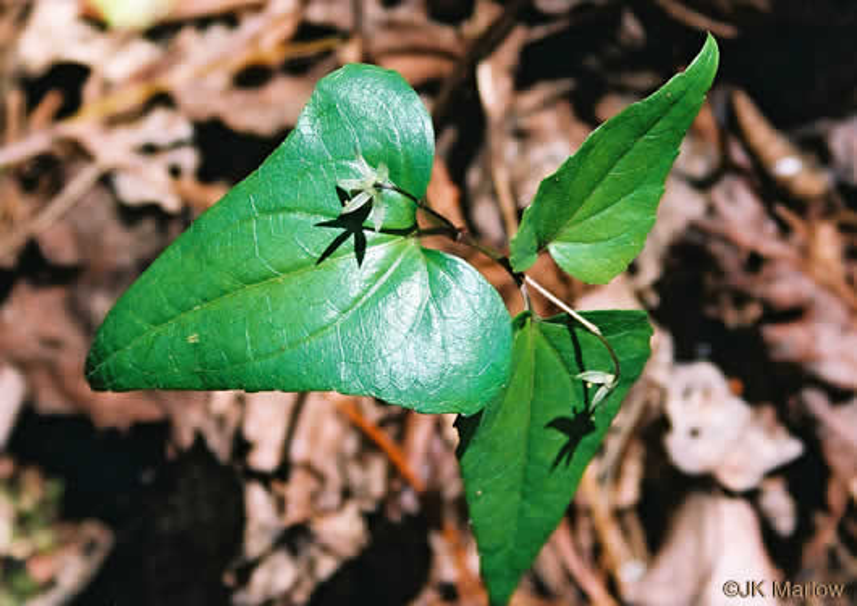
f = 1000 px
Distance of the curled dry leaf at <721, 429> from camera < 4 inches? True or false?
False
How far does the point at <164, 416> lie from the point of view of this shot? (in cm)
25.8
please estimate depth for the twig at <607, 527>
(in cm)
23.8
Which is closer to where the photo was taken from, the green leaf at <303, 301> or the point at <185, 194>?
green leaf at <303, 301>
